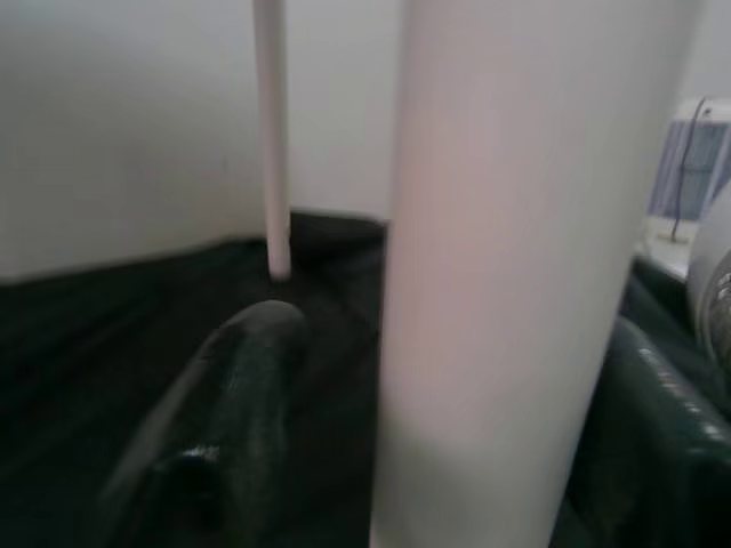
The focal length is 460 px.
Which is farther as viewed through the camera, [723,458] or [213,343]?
[213,343]

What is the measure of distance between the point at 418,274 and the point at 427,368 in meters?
0.01

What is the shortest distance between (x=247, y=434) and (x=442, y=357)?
2.8 cm

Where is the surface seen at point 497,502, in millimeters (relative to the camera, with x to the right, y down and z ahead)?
(19, 34, 67)

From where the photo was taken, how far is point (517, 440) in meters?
0.06

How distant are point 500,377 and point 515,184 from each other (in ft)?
0.08

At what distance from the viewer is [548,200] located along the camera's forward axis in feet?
0.18

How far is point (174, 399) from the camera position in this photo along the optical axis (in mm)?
63

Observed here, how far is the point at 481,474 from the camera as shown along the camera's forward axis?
0.07 meters

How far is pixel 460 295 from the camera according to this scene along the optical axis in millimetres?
60

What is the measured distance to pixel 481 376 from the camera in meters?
0.06

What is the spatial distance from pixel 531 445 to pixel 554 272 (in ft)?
0.08

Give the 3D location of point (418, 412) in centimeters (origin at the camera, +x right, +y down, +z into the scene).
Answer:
(0.8, 2.1, 6.6)

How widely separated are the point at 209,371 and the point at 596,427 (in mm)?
57

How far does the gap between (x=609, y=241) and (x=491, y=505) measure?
0.04 metres

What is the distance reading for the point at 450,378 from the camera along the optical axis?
6.3cm

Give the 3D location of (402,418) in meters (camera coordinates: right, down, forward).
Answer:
(0.006, 0.022, 0.069)

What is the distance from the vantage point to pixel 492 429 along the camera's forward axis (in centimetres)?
6.3

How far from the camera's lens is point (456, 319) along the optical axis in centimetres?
6.1
